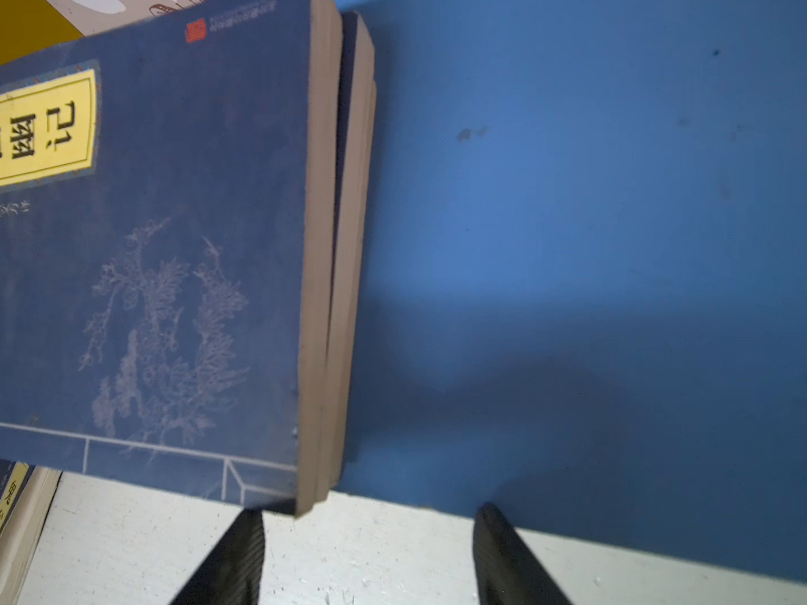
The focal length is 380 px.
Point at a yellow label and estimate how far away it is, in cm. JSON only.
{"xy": [19, 136], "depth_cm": 13.4}
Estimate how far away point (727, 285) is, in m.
0.091
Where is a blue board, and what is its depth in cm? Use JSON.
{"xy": [635, 360], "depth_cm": 9.4}
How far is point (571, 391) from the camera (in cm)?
9.7
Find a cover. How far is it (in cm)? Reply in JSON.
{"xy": [99, 345], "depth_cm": 11.6}
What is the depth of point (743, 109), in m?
0.100
